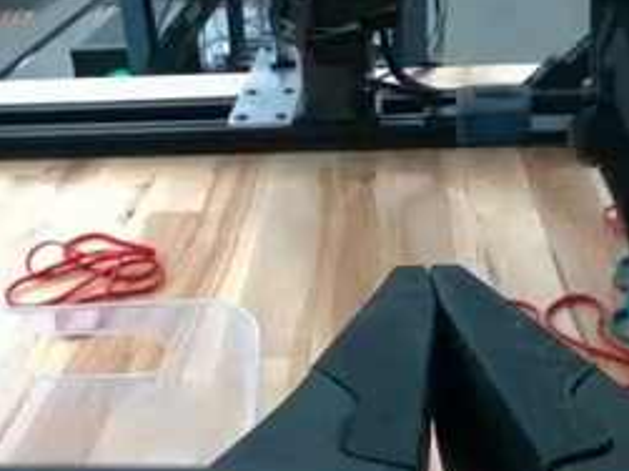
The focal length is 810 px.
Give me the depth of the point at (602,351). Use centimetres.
38.4 centimetres

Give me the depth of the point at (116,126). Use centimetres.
64.8 centimetres

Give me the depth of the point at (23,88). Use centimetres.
74.8 centimetres

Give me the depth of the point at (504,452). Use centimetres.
7.0 centimetres

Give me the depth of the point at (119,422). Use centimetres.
37.7 centimetres

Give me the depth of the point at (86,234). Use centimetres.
52.9 centimetres

